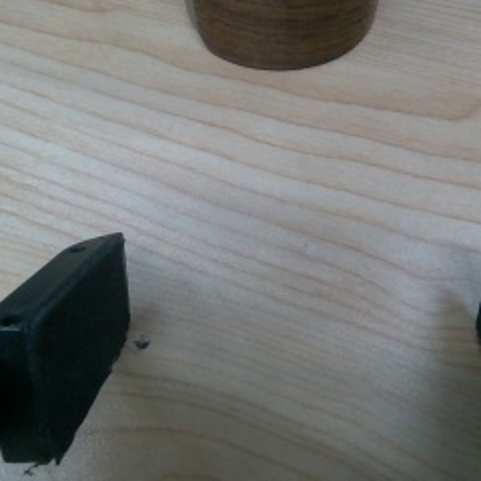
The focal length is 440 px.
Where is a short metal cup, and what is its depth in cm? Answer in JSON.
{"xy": [283, 31], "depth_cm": 12.7}
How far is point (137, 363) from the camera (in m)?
0.097
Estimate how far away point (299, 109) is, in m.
0.132
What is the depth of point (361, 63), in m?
0.141
